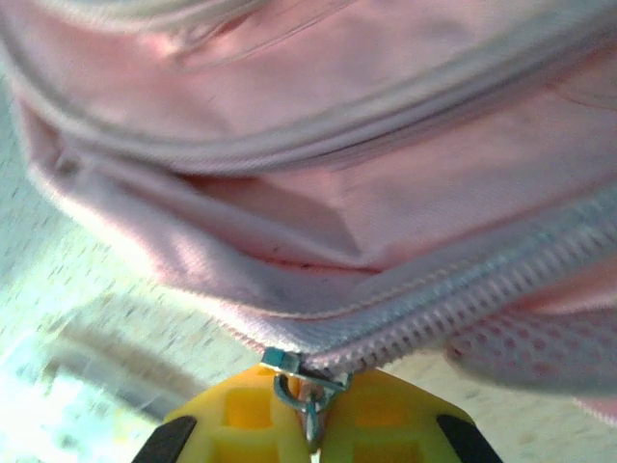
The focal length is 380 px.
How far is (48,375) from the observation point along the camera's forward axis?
0.549ft

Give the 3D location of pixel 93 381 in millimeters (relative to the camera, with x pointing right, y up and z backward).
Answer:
(-93, -63, -162)

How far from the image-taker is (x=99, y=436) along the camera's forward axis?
15.3cm

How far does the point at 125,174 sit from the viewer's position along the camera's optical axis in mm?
113

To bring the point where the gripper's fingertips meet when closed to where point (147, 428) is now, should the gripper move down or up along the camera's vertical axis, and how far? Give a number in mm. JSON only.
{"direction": "down", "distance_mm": 42}

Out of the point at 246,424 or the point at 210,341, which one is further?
the point at 210,341

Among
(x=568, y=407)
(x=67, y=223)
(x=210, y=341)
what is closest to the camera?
(x=568, y=407)

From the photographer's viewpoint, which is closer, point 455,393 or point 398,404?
point 398,404

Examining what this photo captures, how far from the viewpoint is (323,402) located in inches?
2.66

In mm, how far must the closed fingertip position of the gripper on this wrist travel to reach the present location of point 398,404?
29

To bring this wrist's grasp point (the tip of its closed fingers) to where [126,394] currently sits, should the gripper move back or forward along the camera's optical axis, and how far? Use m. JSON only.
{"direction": "forward", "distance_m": 0.064}

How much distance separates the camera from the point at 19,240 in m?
0.21

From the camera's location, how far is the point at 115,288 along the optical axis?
0.618 ft

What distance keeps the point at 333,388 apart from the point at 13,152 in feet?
0.85

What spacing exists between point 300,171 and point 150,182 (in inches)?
1.74

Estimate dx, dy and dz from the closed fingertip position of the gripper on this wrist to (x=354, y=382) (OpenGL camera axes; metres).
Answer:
(0.007, 0.005, 0.018)

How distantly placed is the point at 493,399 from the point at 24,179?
269mm

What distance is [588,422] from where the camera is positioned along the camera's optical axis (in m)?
0.12

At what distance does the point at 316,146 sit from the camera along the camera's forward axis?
109mm

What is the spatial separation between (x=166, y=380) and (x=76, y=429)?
0.04m

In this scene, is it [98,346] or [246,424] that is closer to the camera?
[246,424]

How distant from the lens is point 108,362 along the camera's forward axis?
0.17 metres

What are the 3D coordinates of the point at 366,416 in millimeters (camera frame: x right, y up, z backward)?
(11, -34, -70)

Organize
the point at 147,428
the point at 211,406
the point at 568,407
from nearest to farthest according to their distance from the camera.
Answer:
the point at 211,406, the point at 568,407, the point at 147,428

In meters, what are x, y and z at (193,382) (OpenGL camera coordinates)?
(-0.052, -0.065, -0.166)

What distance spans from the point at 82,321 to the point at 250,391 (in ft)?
0.52

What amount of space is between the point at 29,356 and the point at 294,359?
0.569 feet
